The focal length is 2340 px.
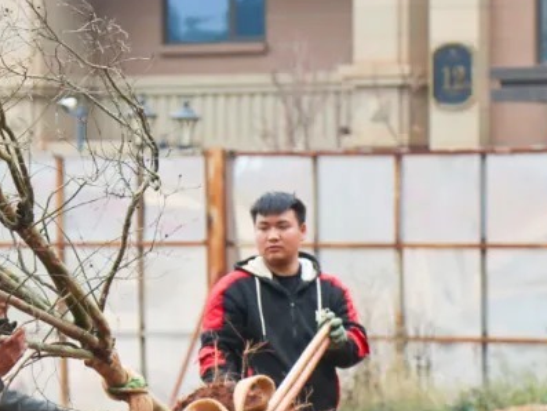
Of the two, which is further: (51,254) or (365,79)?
(365,79)

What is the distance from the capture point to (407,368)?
22.1 m

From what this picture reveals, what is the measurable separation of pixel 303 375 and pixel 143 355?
523 inches

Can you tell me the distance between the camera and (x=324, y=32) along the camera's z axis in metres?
38.2

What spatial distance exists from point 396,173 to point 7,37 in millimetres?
13674

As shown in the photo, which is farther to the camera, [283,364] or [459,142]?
[459,142]

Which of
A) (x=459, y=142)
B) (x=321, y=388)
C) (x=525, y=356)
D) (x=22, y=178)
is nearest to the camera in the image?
(x=22, y=178)

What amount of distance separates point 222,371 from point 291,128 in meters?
25.1

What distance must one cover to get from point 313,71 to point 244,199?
15337 mm

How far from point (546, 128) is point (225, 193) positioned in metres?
12.8

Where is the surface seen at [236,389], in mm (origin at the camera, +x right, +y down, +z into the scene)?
(-150, 743, 9443)

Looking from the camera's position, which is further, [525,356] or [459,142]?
[459,142]

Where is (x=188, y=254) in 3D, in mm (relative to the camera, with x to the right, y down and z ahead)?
(-815, 467, 22328)

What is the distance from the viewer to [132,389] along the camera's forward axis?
840 centimetres

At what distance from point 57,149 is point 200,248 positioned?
42.9ft

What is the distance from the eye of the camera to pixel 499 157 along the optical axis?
860 inches

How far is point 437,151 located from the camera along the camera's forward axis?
2171 centimetres

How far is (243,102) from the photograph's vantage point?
3800cm

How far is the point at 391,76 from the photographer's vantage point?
115 ft

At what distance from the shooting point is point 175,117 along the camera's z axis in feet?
98.1

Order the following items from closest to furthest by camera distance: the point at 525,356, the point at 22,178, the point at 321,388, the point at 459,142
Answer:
1. the point at 22,178
2. the point at 321,388
3. the point at 525,356
4. the point at 459,142

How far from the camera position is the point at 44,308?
8.16m

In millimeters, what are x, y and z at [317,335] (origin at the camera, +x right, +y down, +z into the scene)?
(185, 547, 9838)
